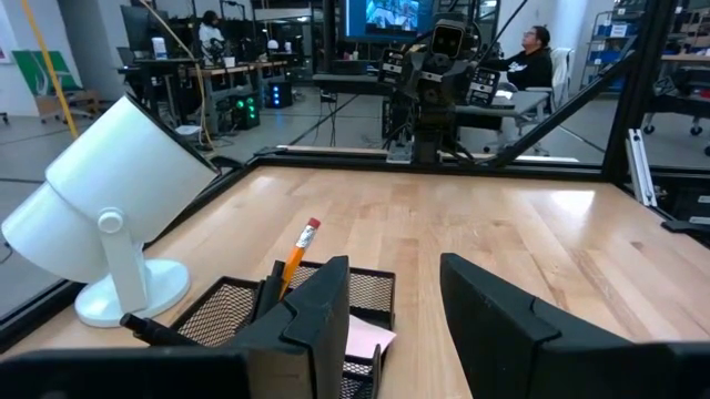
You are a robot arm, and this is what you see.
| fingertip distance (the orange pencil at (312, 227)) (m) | 0.113 |
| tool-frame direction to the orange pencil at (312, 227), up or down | down |
